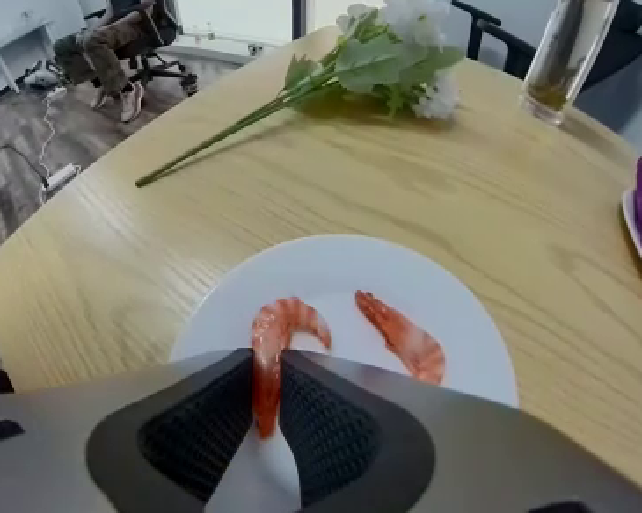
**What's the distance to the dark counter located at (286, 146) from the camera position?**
not in view

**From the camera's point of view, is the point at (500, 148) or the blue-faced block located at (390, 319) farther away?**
can't see any blue-faced block

**What's the z-distance of the point at (67, 331) from the camera?**
11.0 cm

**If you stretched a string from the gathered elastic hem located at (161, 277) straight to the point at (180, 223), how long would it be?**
not in the image

**Checking: how far is the point at (211, 187) from my camera right now?**
17.1 cm

